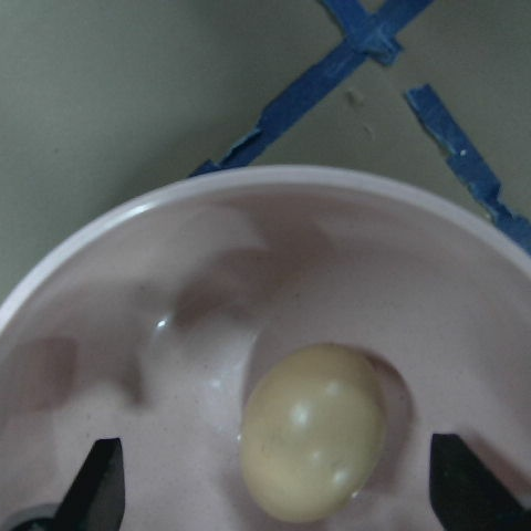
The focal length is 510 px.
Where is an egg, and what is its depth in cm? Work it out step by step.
Location: (312, 436)
Edges: (241, 433), (383, 433)
Span in the image = 383 − 241 = 142 px
Real span ≈ 4.4 cm
Depth = focal length × real span / span in the image = 510 × 4.4 / 142 = 15.8 cm
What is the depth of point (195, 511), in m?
0.171
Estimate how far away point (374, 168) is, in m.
0.161
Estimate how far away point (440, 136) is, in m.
0.160
